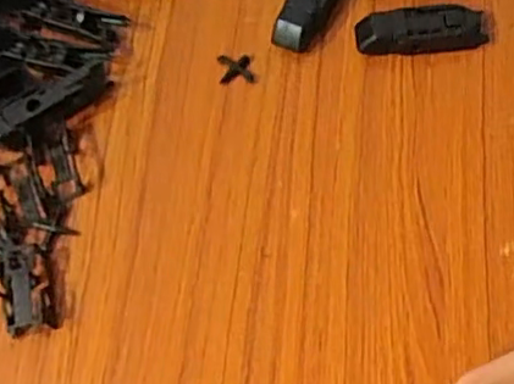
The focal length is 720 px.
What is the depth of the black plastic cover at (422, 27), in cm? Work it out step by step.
Endpoints: (354, 36), (490, 25)
Physical size ~ 7.0 cm
Size in the image = sqrt((490 - 354)**2 + (36 - 25)**2) = 136 px
Depth = focal length * physical size / size in the image = 720 * 7.0 / 136 = 37.1 cm
